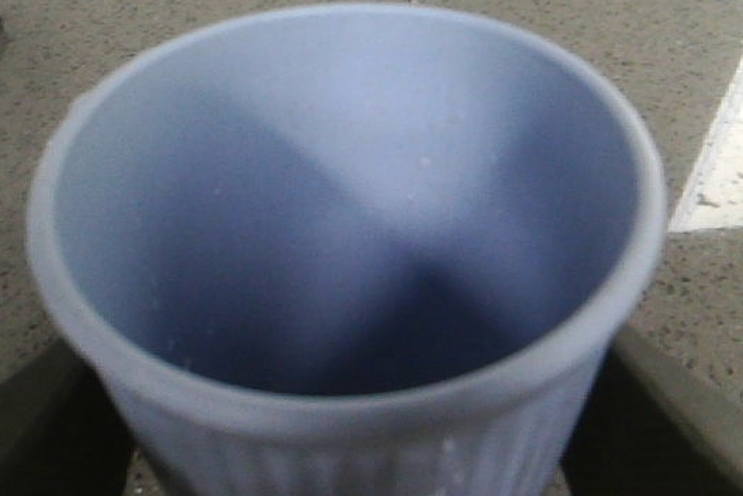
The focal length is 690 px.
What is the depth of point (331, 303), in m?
0.136
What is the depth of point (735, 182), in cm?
25.5
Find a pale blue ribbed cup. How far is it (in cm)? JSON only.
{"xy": [346, 240], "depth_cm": 13.0}
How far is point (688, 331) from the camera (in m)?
0.210
